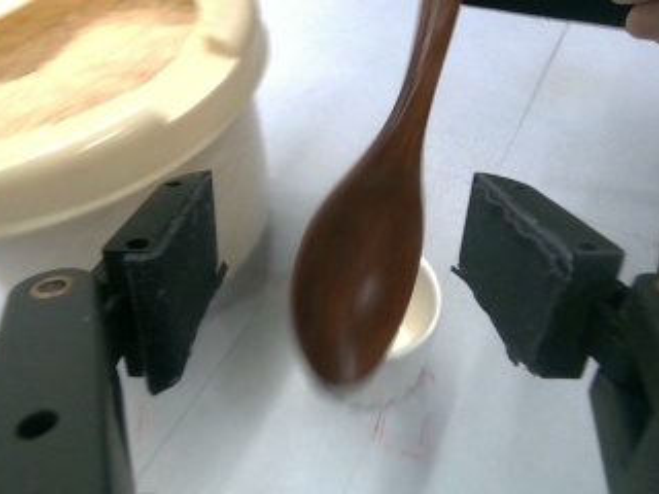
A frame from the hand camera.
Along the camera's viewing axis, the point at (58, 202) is 15 cm out.
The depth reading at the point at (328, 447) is 23 cm.
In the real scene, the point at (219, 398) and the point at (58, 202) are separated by 14 cm, point to point.
